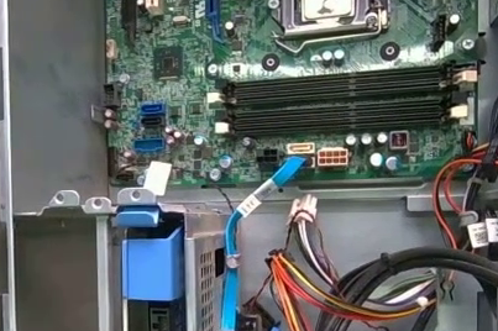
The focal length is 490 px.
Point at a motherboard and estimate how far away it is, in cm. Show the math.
Position in the image: (260, 48)
Edge pixels: (106, 59), (477, 59)
Apparent size = 477 - 106 = 371 px
True size ≈ 24.7 cm
Distance from the camera = focal length × true size / apparent size = 490 × 24.7 / 371 = 32.6 cm
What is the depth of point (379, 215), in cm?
32.7
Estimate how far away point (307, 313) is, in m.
0.313
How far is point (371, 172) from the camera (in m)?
0.317
